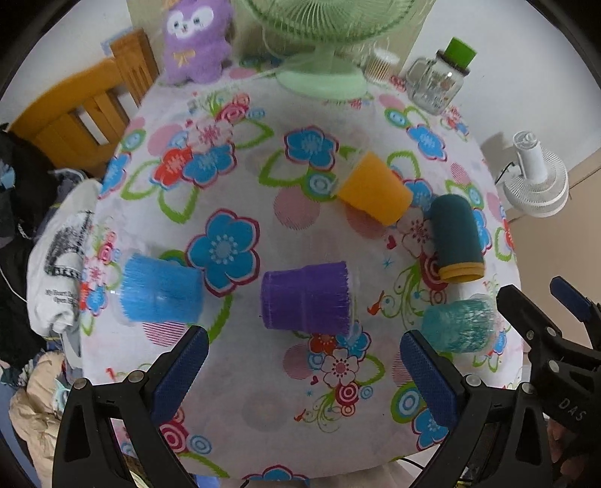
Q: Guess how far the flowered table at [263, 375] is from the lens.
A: 0.215m.
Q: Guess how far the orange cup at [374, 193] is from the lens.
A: 0.221m.
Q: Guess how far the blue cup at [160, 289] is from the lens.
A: 0.168m.
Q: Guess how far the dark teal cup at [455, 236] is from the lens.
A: 0.230m.
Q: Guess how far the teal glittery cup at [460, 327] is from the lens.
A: 0.193m.
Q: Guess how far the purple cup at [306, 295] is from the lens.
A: 0.179m.
